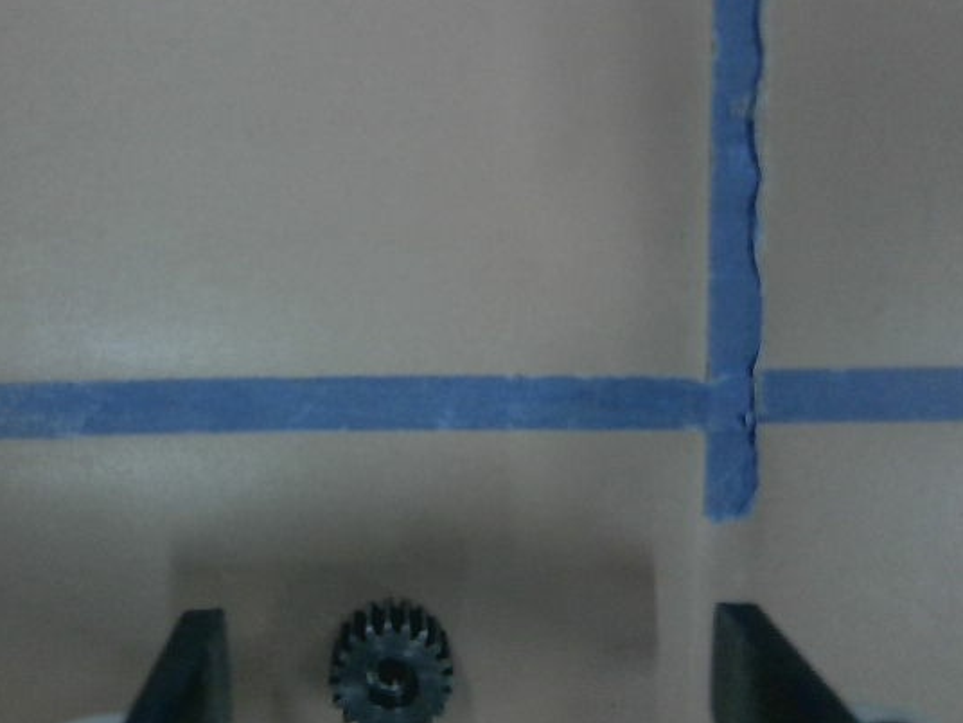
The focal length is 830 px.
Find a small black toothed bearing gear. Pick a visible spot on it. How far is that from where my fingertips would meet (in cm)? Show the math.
Where the fingertips would meet: pixel (464, 628), depth ≈ 16.0 cm
Small black toothed bearing gear: pixel (392, 668), depth ≈ 14.9 cm
Ahead = object depth - fingertip depth = 14.9 - 16.0 = -1.1 cm
Right of the fingertips ≈ -1.4 cm
Down from the fingertips ≈ 0.3 cm
Straight-line distance = √(ahead² + right² + down²) = √((-1.1)² + (-1.4)² + 0.3²) = 1.8 cm
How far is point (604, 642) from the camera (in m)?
0.154
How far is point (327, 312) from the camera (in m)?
0.150
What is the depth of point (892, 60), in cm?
14.8
